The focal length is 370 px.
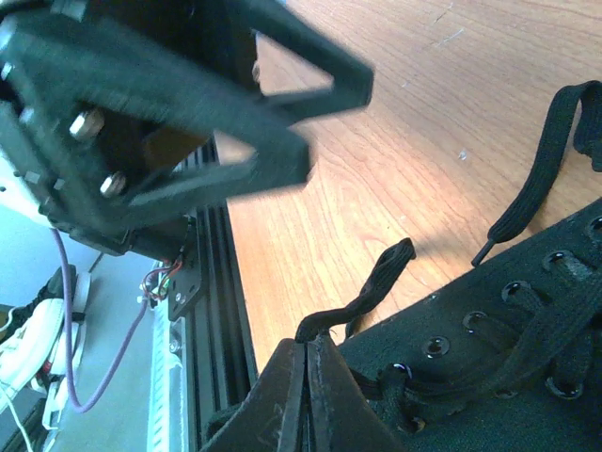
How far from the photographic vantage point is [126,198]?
0.393ft

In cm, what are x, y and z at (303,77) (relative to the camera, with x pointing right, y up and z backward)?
(0.2, 16.2, -40.5)

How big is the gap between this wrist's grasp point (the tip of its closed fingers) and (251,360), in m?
0.216

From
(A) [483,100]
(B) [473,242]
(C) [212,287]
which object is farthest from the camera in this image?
(C) [212,287]

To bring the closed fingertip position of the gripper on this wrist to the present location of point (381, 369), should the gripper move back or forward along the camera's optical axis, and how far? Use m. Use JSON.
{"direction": "forward", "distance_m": 0.039}

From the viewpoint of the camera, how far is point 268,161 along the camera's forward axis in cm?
10.0

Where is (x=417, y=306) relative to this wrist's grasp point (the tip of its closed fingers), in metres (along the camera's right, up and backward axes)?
(0.045, 0.001, -0.052)

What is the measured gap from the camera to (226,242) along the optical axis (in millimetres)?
400

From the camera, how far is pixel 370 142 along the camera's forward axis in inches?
11.02

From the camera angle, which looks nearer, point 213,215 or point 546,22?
point 546,22

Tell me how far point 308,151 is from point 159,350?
39.0cm

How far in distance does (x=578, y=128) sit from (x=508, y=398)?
0.425 feet

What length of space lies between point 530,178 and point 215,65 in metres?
0.154

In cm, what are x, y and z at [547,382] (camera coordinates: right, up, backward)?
(7.5, -4.8, -11.0)

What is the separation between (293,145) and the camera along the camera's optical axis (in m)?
0.095

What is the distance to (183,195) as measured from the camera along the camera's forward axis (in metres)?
0.115

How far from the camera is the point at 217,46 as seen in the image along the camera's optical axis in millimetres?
148

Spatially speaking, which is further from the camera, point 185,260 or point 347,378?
point 185,260

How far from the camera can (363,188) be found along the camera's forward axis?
26.7 centimetres

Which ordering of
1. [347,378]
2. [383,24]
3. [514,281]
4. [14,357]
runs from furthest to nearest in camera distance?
[14,357] → [383,24] → [514,281] → [347,378]

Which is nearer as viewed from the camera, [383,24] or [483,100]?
[483,100]

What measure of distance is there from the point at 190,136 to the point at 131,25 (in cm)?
4.9

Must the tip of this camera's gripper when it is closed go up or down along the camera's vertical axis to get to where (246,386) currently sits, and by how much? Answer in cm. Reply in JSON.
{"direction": "down", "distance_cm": 9.2}

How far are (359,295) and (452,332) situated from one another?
0.313 feet

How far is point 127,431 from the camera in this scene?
396mm

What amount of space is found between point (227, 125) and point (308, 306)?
0.619ft

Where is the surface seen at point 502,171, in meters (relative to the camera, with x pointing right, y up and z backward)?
(0.106, 0.028, -0.192)
